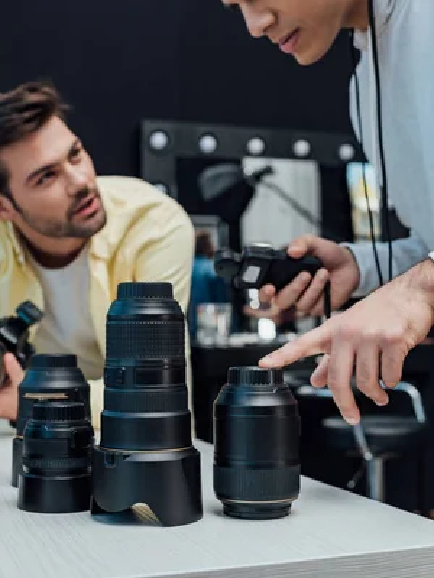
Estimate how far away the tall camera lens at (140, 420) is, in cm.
75.5
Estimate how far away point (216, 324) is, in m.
3.385
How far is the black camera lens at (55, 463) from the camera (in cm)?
80.3
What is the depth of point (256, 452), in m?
0.776
